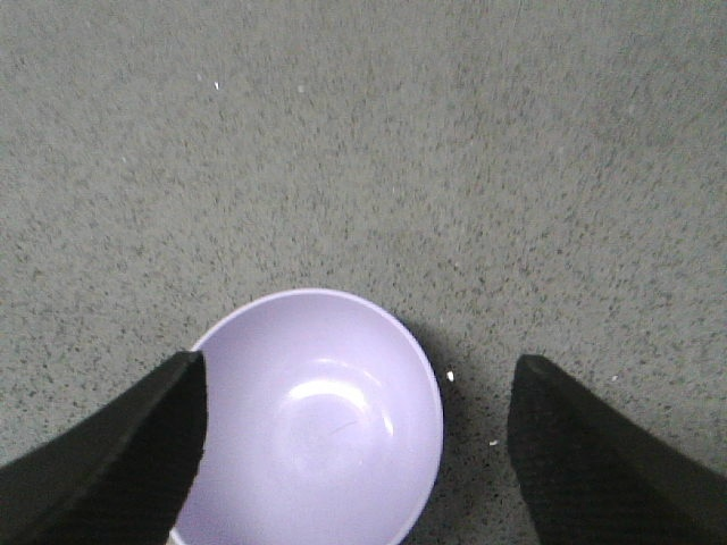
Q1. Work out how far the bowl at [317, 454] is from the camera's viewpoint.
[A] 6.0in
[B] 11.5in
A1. [B]

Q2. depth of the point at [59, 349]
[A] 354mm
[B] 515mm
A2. [A]

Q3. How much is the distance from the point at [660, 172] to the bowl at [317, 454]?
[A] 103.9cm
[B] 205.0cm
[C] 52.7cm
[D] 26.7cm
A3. [D]

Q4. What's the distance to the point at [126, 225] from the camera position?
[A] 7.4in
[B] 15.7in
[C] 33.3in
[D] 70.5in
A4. [B]

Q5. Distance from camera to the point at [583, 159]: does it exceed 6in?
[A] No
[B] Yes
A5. [B]

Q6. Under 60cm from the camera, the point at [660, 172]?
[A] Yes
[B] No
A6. [A]

